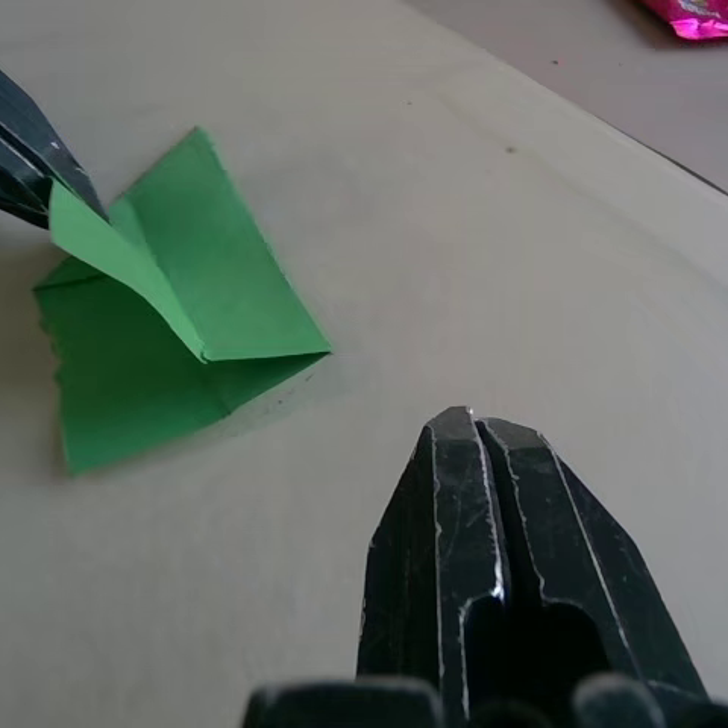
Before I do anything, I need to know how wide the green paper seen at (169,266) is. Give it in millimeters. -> Best guess: 67 millimeters.
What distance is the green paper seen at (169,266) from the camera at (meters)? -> It's roughly 0.190 meters from the lens.
